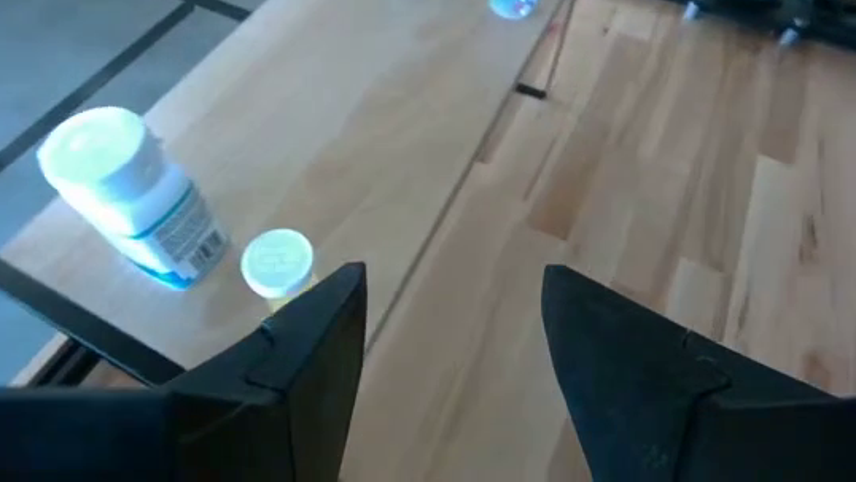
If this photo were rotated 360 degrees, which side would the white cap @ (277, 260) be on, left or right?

Left.

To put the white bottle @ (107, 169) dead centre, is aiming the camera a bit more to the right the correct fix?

No.

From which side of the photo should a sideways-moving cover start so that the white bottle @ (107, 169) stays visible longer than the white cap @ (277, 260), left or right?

Right.

